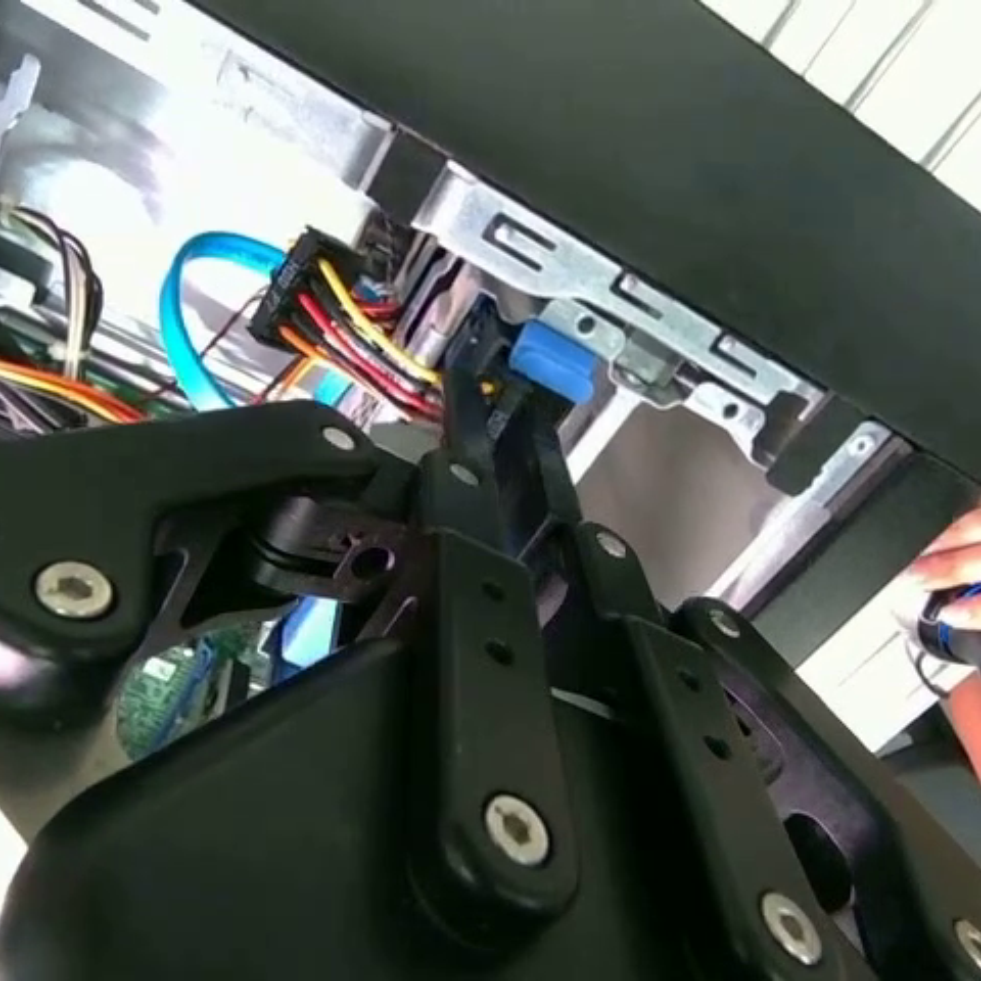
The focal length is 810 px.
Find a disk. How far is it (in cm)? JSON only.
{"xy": [554, 362], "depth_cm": 15.4}
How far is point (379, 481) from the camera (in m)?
0.119
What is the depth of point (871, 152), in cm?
12.3
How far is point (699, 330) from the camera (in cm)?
14.2
